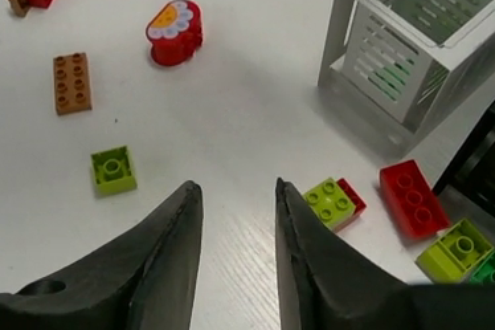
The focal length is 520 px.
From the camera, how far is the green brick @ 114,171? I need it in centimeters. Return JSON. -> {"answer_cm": 43.0}
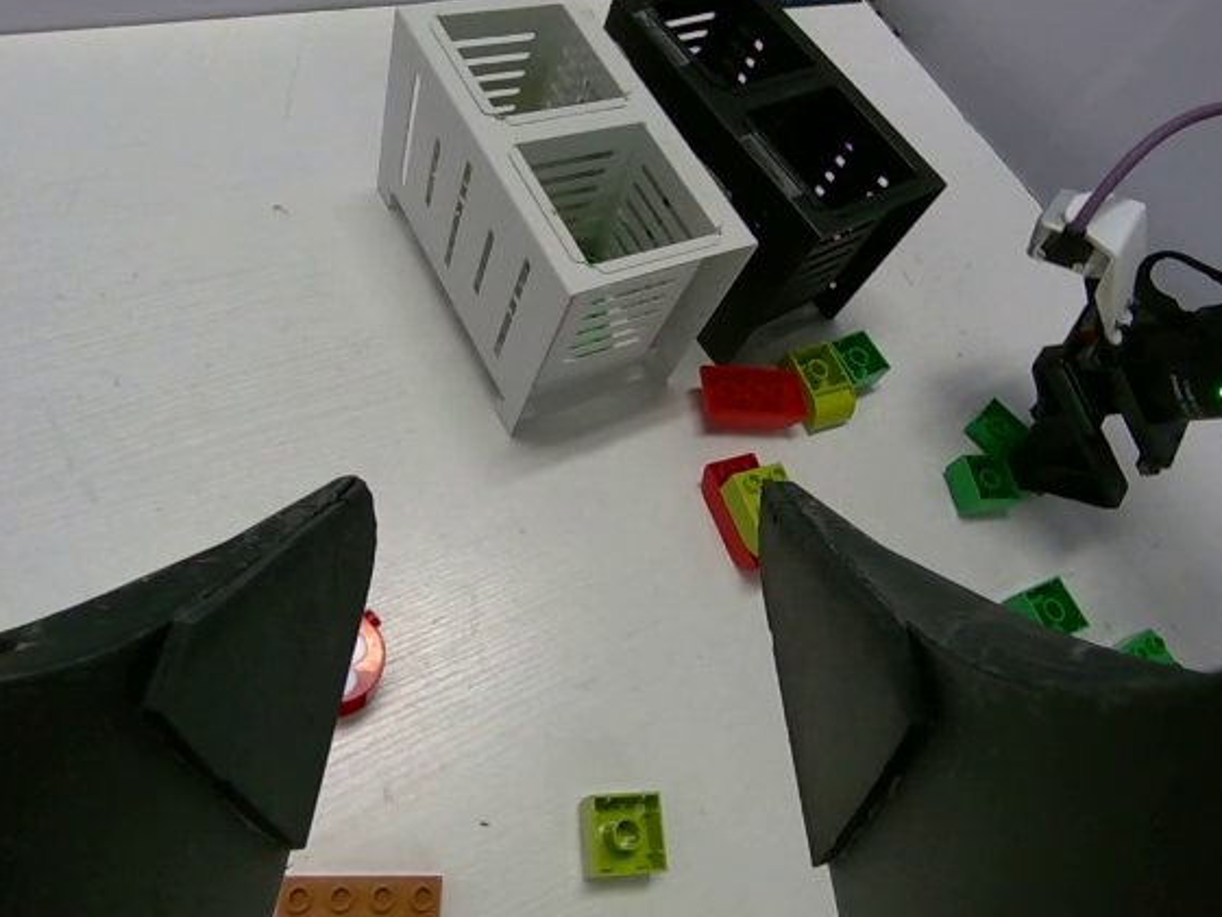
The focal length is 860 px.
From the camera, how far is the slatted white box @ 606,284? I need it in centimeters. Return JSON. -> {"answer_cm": 37.3}
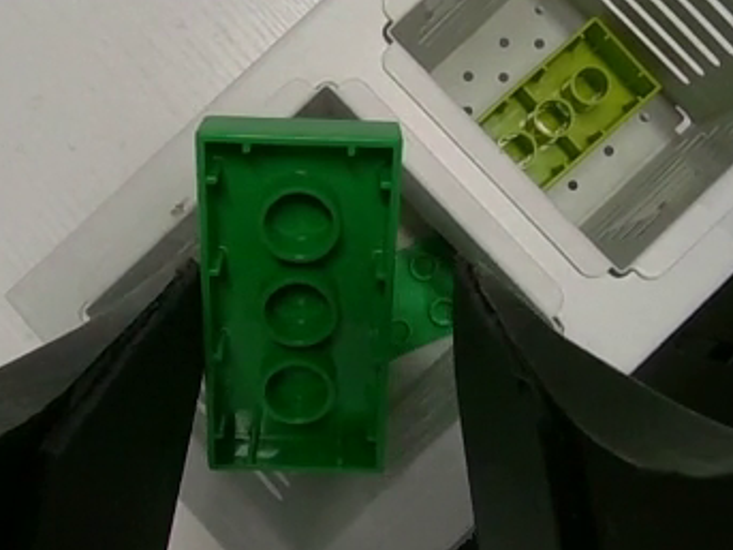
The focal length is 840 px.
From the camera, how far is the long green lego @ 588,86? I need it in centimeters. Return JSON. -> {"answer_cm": 28.0}
